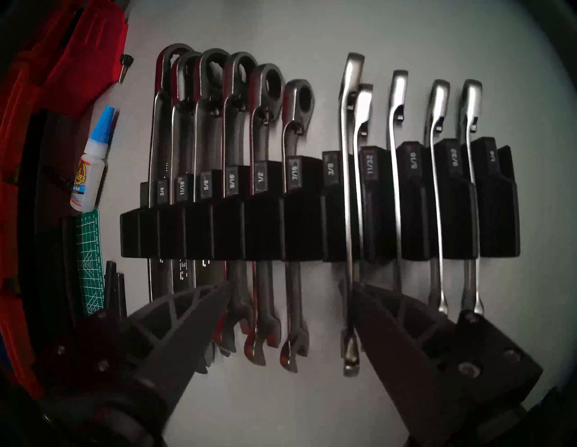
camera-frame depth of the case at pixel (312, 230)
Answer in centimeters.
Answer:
10.4 cm
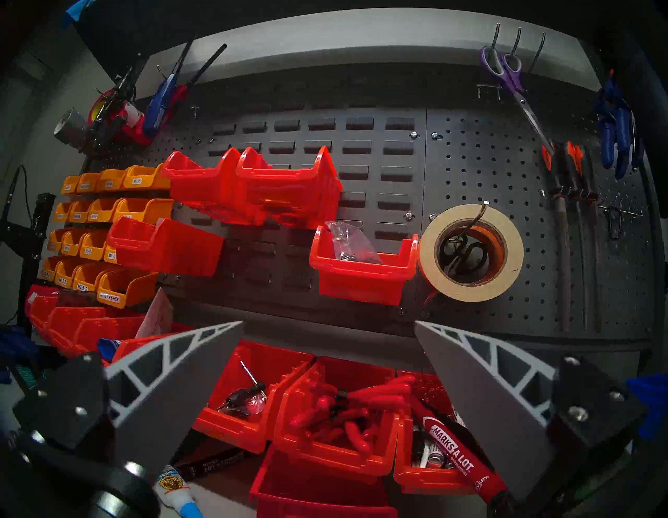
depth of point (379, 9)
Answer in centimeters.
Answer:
63.6 cm
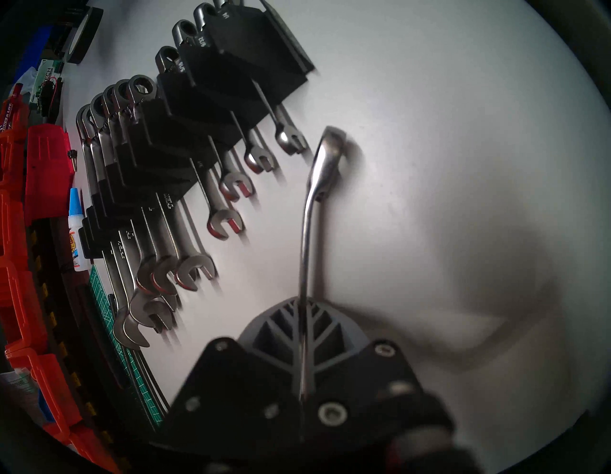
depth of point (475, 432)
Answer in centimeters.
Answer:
8.6 cm
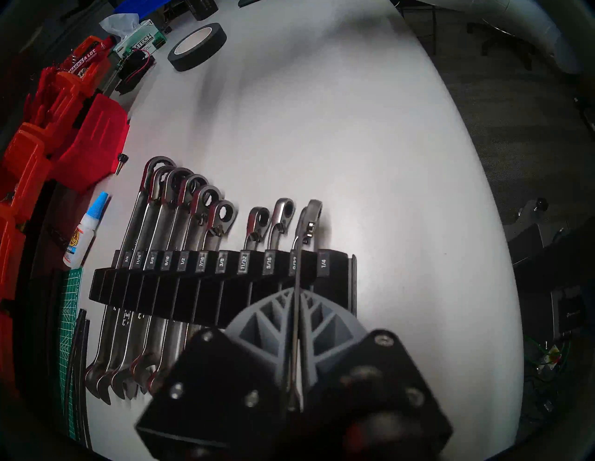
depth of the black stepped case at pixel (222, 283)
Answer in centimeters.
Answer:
13.5 cm
